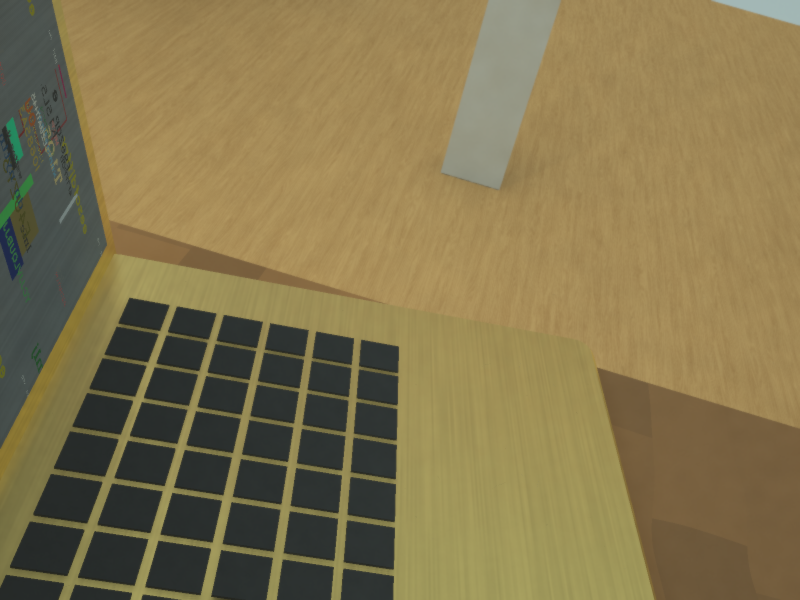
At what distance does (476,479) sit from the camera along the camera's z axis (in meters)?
0.319

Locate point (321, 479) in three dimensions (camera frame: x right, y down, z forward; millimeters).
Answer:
(-27, 61, 302)

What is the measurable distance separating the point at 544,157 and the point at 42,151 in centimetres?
203.0

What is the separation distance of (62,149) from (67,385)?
0.085 metres

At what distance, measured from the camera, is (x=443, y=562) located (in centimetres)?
28.7

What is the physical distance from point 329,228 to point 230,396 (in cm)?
144.5

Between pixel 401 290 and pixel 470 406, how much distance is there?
1.291m

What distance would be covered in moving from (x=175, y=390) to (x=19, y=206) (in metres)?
0.083

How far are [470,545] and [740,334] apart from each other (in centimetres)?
162.1

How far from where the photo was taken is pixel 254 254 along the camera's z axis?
1.629m

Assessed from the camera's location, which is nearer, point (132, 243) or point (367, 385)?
point (367, 385)

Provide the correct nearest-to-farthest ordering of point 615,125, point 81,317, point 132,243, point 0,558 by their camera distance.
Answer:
point 0,558, point 81,317, point 132,243, point 615,125

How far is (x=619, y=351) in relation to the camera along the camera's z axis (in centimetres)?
163.6

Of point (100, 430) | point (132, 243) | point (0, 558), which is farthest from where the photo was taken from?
point (132, 243)

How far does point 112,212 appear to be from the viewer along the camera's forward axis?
1636 mm

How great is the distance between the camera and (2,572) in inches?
9.85

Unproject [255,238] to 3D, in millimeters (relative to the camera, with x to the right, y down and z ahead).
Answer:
(-272, -116, 1671)

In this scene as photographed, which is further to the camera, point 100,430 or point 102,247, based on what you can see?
point 102,247

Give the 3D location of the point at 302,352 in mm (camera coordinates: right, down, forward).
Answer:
(-39, 21, 353)

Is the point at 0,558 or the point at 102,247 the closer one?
the point at 0,558

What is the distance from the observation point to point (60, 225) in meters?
0.319

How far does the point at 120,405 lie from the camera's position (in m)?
0.309

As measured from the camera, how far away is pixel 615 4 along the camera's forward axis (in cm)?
357.7
